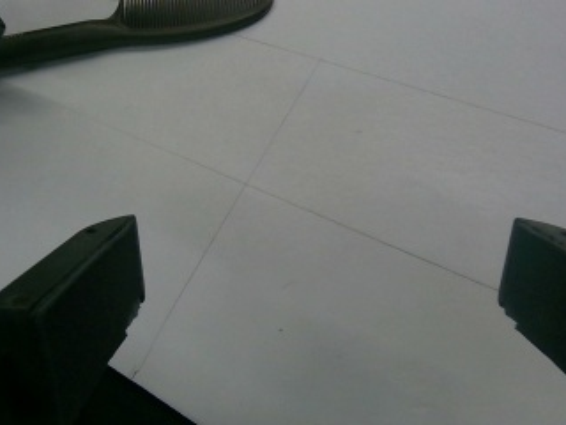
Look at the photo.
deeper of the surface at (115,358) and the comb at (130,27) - The comb at (130,27).
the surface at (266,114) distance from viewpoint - 223 millimeters.
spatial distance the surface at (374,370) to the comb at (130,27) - 252 millimeters.
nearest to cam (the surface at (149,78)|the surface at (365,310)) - The surface at (365,310).
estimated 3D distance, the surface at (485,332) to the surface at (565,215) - 70 millimeters.
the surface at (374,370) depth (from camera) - 164 millimeters.
